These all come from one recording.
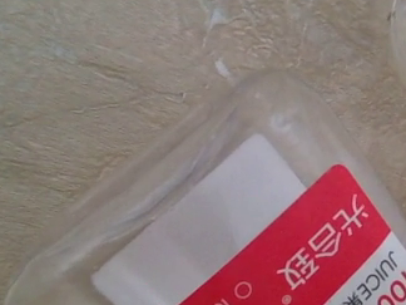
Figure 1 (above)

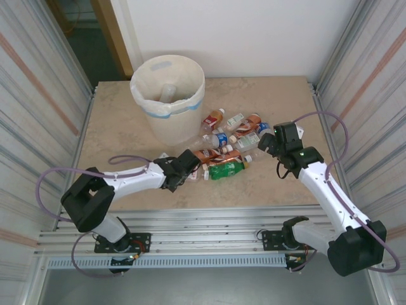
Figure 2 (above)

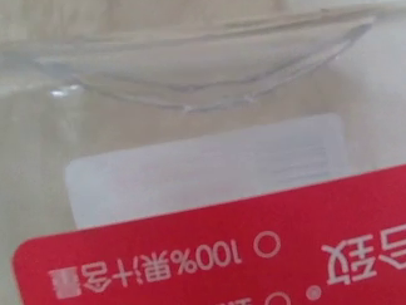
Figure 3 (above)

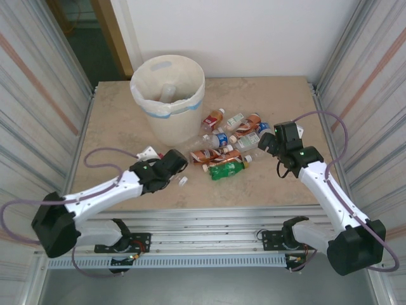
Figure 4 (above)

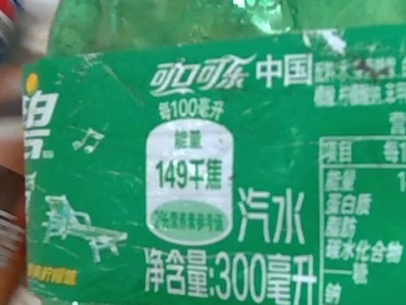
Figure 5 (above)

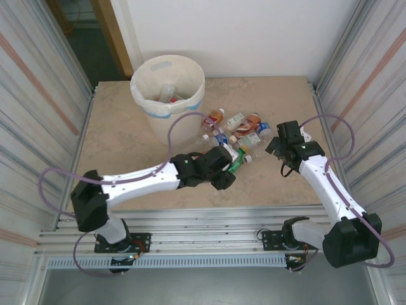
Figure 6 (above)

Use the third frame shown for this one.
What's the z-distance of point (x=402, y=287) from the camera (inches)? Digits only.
2.0

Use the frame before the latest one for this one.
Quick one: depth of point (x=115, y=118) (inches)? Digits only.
2.6

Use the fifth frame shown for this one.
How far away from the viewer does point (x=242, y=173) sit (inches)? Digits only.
2.4

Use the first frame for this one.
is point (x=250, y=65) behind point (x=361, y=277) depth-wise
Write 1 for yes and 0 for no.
1

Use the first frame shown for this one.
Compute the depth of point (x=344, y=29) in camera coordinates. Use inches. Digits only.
5.0

